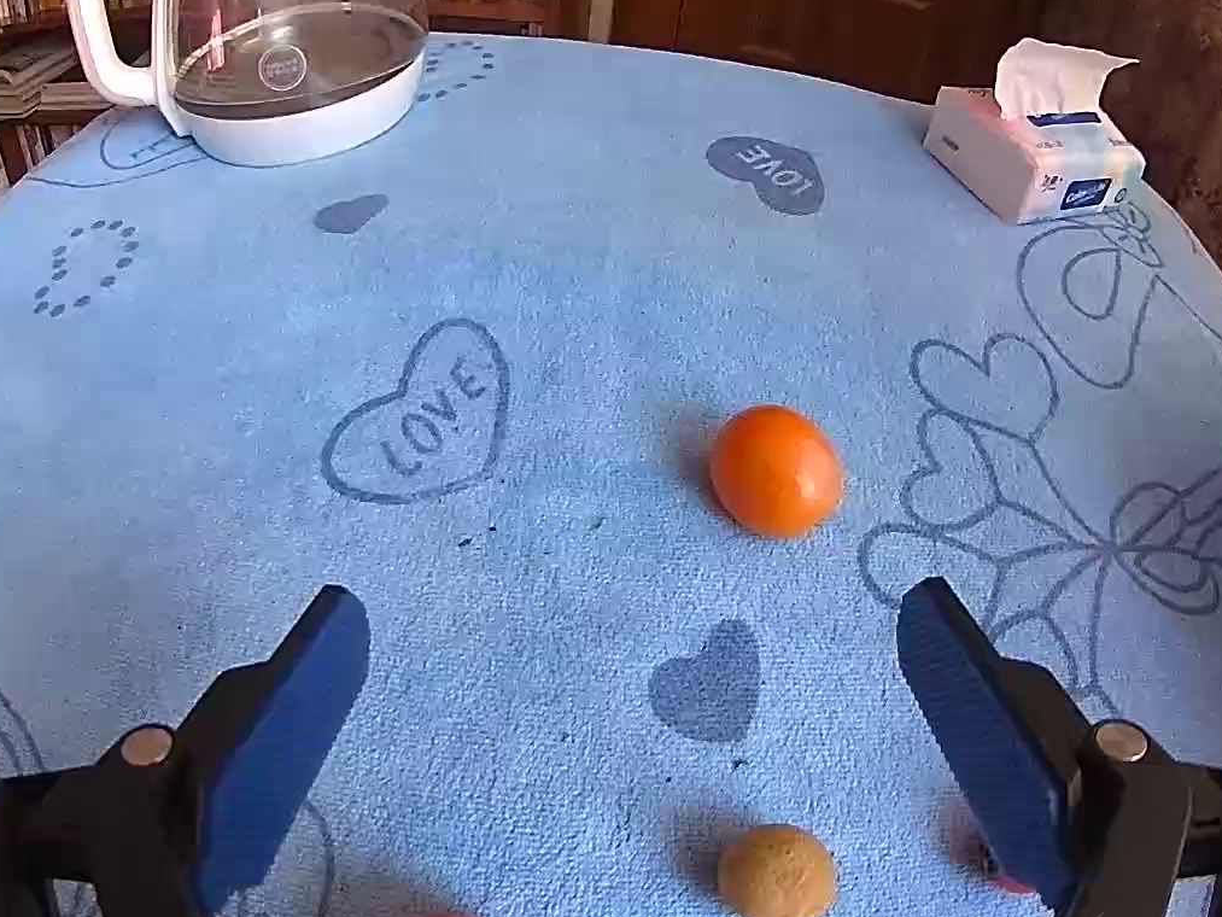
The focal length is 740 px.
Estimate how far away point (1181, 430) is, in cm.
27.7
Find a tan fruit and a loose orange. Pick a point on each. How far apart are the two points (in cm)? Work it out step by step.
Tan fruit: at (777, 875), depth ~ 13.5 cm
Loose orange: at (773, 467), depth ~ 21.0 cm
Offset across the image ~ 8.4 cm
Depth offset = 21.0 - 13.5 = 7.5 cm
Total distance = sqrt(offset across the image**2 + depth offset**2) = sqrt(8.4**2 + 7.5**2) = 11.3 cm
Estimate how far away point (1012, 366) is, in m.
0.291
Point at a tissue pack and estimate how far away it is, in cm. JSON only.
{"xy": [1032, 156], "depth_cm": 35.3}
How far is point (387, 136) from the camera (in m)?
0.361
